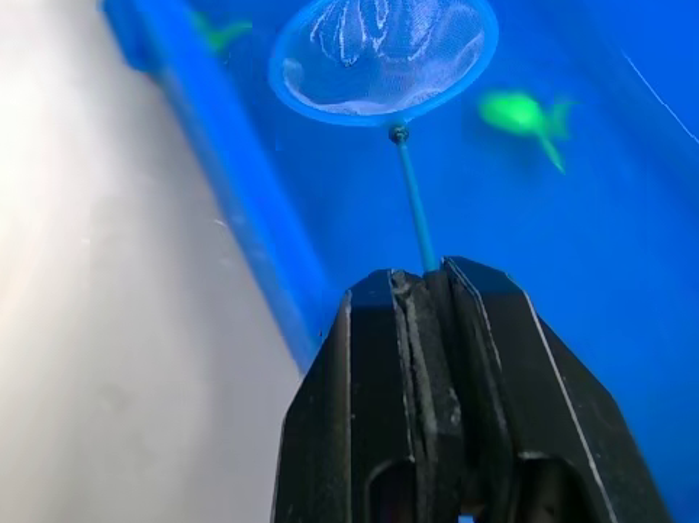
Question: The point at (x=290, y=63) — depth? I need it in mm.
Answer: 182 millimeters

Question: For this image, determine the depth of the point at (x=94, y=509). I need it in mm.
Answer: 167 millimeters

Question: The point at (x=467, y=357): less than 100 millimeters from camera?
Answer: yes

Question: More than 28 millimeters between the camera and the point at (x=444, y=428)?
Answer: yes

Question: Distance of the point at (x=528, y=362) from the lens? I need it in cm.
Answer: 6.3 centimeters

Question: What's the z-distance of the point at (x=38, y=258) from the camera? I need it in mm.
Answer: 203 millimeters

